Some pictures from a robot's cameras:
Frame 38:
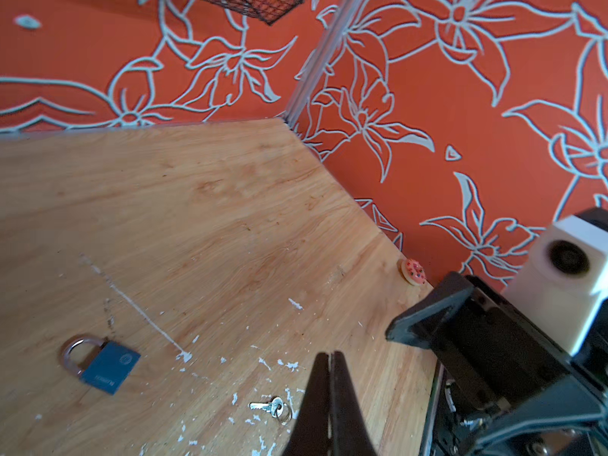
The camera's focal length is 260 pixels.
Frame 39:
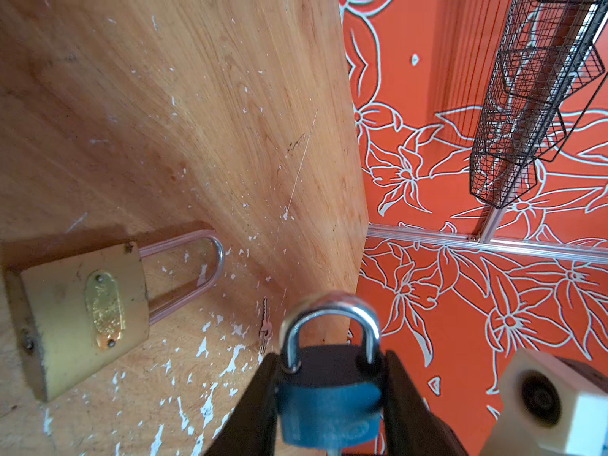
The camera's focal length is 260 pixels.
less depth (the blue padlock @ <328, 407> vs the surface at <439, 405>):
blue padlock @ <328, 407>
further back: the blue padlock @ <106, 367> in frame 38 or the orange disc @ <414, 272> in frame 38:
orange disc
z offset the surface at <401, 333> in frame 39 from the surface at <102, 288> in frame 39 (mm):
644
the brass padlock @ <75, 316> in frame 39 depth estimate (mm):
126
